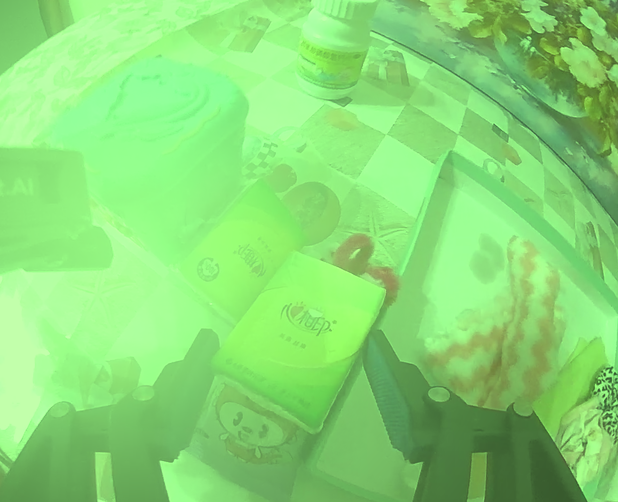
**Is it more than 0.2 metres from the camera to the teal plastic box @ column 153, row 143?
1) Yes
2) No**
2

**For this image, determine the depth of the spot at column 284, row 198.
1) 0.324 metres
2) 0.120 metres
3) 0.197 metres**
3

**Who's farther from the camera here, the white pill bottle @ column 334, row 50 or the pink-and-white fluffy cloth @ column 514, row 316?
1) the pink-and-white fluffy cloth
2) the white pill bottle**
2

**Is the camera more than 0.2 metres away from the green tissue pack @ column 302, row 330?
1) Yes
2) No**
2

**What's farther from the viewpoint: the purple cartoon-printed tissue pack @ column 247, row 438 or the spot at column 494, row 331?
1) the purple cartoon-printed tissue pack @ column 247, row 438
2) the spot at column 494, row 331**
2

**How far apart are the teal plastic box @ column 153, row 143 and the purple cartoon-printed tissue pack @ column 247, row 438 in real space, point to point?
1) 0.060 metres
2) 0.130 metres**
2

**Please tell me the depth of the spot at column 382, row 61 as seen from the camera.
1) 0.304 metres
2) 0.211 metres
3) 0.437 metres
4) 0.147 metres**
1

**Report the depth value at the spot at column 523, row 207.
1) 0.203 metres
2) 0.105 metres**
1

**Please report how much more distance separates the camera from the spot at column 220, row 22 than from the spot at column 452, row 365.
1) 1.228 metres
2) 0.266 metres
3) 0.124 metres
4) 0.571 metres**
3

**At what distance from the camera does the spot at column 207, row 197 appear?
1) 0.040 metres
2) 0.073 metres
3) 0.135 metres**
3

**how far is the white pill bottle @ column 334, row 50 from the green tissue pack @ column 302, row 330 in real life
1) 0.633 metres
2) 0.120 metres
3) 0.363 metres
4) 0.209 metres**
4

